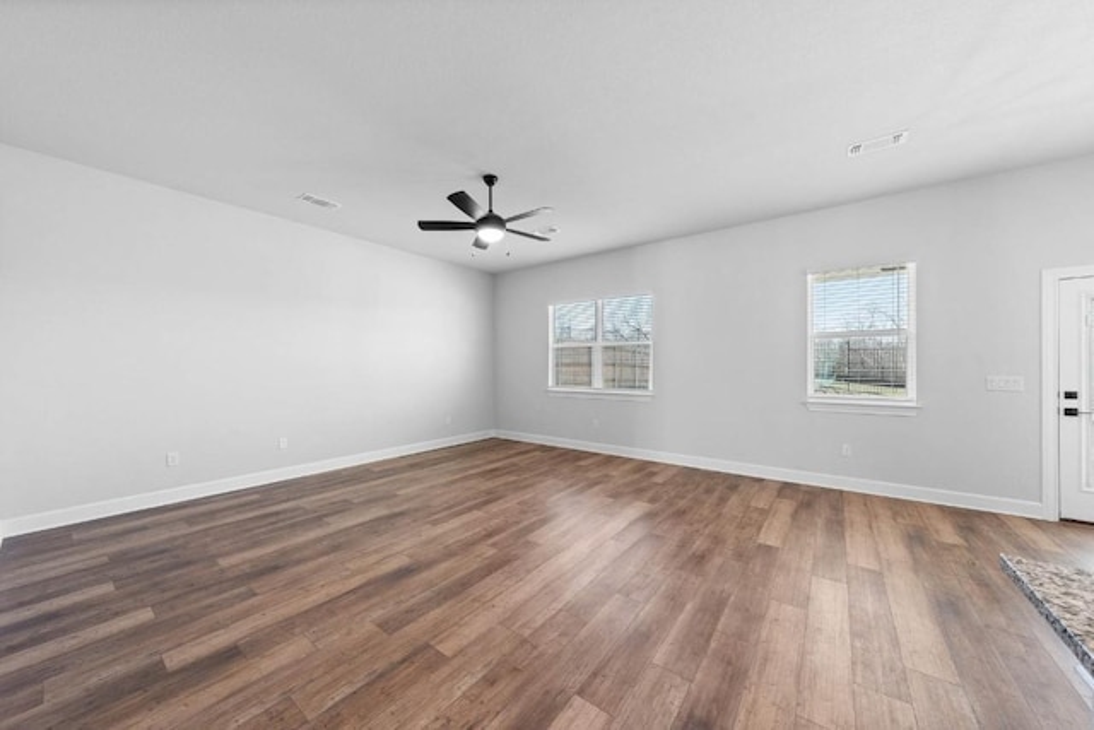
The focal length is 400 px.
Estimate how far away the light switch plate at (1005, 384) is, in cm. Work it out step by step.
Edges: (985, 383), (1024, 383)
Actual size: about 34.6 cm
Apparent size = 1024 - 985 = 39 px
Distance = focal length * actual size / apparent size = 400 * 34.6 / 39 = 354.9 cm
